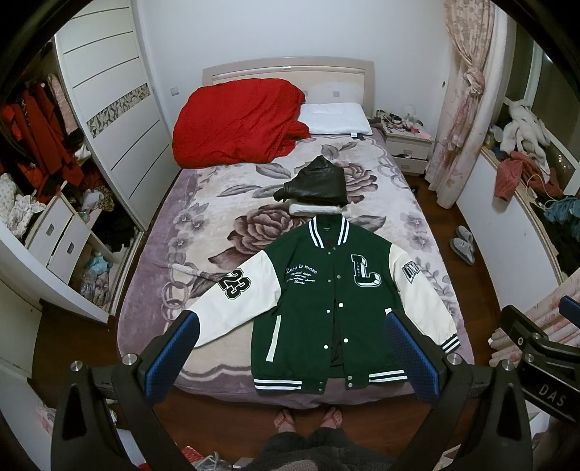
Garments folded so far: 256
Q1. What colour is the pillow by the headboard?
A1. white

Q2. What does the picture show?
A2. A bedroom seen from above, with a green and white varsity jacket laid out on a floral-covered bed, a bunched red cover near the headboard and an open wardrobe on the left.

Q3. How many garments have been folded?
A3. 256 garments

Q4. I want to know how far the green varsity jacket at <326, 308> is from the camera.
A4. 2.1 feet

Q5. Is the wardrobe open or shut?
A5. open

Q6. Is the red quilt at <236, 123> in front of the spot at <443, 197>, as seen from the camera?
A6. Yes

